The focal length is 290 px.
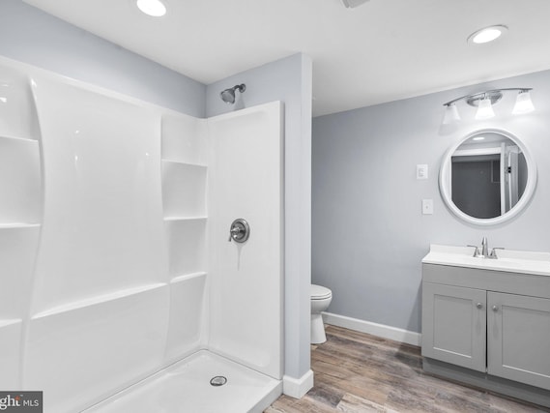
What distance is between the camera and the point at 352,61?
2.06 metres

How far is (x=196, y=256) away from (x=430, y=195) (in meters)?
2.11

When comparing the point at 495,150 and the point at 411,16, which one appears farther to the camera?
the point at 495,150

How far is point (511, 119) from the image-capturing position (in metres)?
2.23

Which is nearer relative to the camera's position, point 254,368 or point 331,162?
point 254,368

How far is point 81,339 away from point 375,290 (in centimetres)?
242

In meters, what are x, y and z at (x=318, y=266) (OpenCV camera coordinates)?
(0.50, 0.68, 3.30)

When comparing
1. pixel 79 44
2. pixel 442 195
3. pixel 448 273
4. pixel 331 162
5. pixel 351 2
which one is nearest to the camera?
pixel 351 2

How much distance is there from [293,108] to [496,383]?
233cm

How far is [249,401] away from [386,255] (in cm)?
179

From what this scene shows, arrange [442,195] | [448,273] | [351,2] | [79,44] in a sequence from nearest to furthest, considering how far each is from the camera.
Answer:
1. [351,2]
2. [79,44]
3. [448,273]
4. [442,195]

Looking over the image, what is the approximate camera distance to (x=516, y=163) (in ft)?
7.29

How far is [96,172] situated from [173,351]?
4.47 ft

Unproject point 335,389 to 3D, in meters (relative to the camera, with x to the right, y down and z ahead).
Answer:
(0.42, 1.26, 1.99)

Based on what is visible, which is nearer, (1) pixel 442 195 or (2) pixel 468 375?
(2) pixel 468 375

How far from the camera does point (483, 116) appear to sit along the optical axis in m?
2.26

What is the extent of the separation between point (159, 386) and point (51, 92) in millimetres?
1847

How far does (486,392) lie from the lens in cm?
194

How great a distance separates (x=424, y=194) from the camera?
262 cm

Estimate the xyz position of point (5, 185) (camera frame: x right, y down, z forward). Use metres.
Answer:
(-1.31, -0.10, 1.46)

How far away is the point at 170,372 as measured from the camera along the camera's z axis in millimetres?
2059

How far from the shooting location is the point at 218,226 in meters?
2.34

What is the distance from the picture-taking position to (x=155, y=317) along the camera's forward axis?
2018 mm
